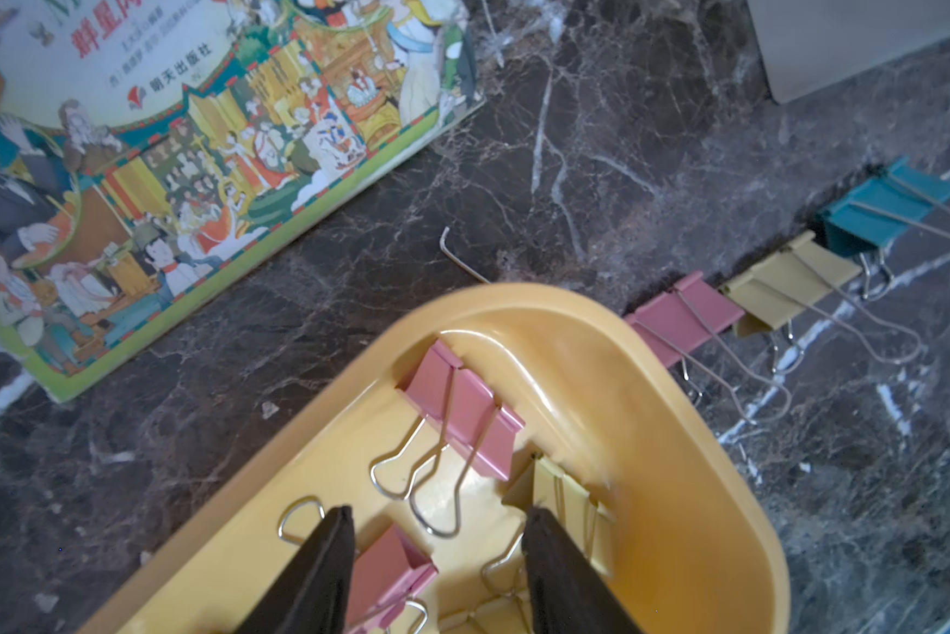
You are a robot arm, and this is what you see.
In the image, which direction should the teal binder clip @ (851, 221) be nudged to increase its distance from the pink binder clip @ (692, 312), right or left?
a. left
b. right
b

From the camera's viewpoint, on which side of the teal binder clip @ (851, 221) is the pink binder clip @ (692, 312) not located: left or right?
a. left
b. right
b

